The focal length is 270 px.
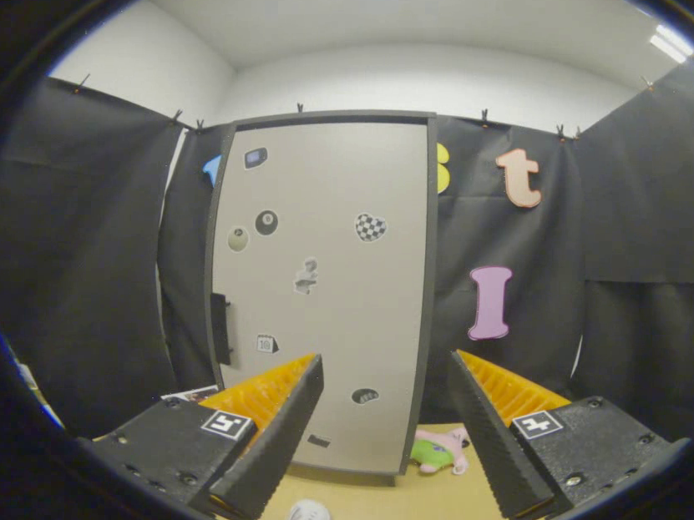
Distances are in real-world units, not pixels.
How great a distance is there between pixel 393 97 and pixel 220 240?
3.826 feet

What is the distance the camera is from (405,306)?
404 millimetres

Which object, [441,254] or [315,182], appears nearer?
[315,182]

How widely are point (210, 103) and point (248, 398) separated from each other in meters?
1.853

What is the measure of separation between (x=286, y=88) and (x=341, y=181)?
1.372 metres

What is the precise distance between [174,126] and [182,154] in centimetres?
18.8

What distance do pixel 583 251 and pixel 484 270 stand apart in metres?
0.446

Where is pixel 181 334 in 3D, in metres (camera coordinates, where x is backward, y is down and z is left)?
(-1.005, 0.388, 0.763)

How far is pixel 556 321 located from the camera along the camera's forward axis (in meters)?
0.785

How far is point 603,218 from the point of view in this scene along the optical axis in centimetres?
60.7

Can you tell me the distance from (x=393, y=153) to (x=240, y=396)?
0.432m

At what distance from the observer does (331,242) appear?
42.7 centimetres

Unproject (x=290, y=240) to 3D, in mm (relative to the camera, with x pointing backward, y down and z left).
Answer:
(-439, -36, 95)

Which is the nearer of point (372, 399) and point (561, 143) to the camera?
point (372, 399)

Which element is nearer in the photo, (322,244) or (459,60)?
(322,244)

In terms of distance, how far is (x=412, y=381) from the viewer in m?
0.399

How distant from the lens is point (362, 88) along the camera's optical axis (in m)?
1.133

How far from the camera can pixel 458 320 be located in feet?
2.918

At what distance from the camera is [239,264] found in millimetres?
455

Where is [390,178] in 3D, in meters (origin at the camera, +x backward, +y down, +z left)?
(-0.412, -0.151, -0.068)

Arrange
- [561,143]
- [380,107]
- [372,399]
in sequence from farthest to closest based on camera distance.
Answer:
1. [380,107]
2. [561,143]
3. [372,399]

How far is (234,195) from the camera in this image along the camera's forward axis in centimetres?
45.9

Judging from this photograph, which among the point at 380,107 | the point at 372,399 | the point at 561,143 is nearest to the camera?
the point at 372,399
